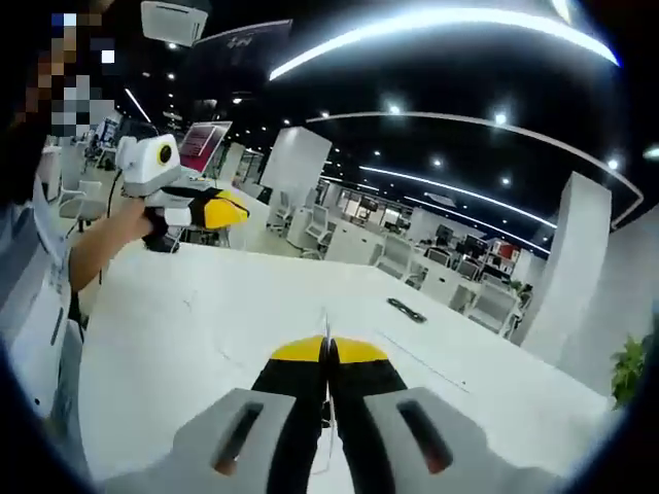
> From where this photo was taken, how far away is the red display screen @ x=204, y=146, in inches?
About 27.1 inches
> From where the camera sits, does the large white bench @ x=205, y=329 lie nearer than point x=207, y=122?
Yes
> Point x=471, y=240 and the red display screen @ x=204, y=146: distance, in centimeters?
About 514.4 centimeters
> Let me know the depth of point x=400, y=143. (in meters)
About 4.031 meters
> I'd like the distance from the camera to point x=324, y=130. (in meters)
About 4.723 meters
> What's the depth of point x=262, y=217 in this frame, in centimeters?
About 215.8 centimeters
